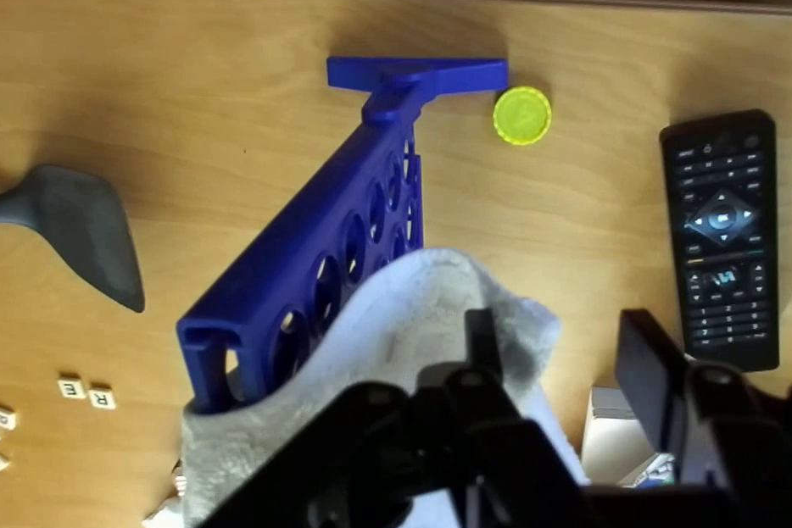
<question>Which way in the image, up or down, should the robot move the yellow disc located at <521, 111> to put it at the blue rack located at <347, 225>?</question>
<answer>Down</answer>
<question>In this wrist-camera image, is the blue rack located at <347, 225> farther from the camera than the yellow disc or closer to it?</question>
<answer>Closer</answer>
<question>Would the gripper, opening to 50 mm, be wide enough for the yellow disc?</question>
<answer>Yes</answer>
<question>To get to the blue rack located at <347, 225>, must the yellow disc move right or left in the picture?</question>
<answer>Left</answer>
